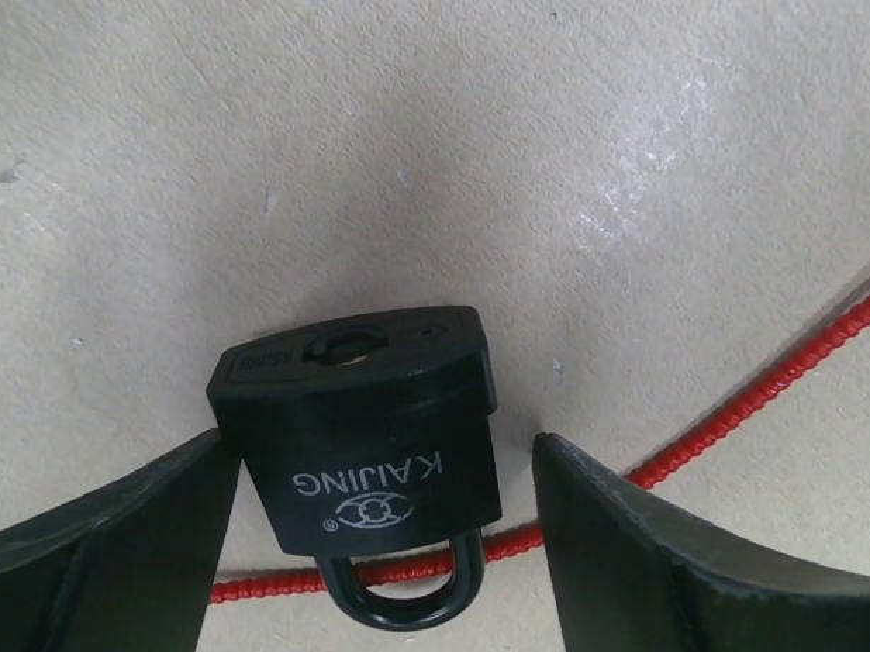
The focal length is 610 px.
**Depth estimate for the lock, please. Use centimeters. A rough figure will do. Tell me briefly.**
Measured from the camera, the lock is 11 cm away.

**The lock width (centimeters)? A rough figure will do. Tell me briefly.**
For the lock, the width is 5 cm.

